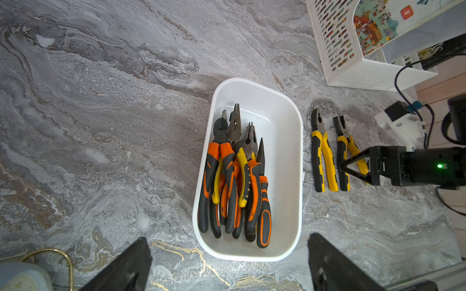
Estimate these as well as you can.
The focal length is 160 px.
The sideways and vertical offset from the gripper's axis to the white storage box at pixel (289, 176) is 10.2 cm right and 7.4 cm down.
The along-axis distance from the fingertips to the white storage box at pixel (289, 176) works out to 16.3 cm.
